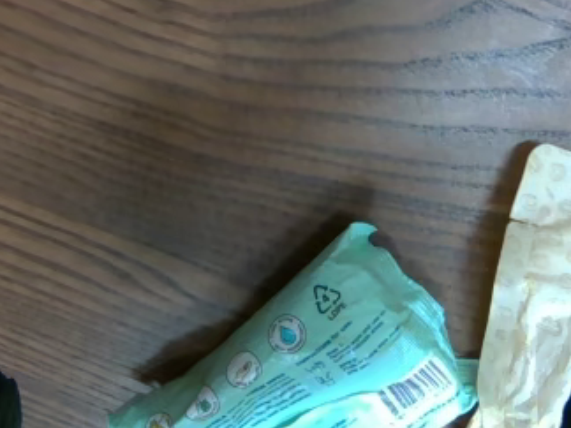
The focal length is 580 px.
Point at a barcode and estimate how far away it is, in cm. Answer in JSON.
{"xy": [429, 381], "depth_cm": 19.6}
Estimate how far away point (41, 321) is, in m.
0.229
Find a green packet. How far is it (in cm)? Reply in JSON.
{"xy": [335, 381], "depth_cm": 19.5}
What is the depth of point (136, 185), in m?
0.213
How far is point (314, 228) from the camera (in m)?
0.209
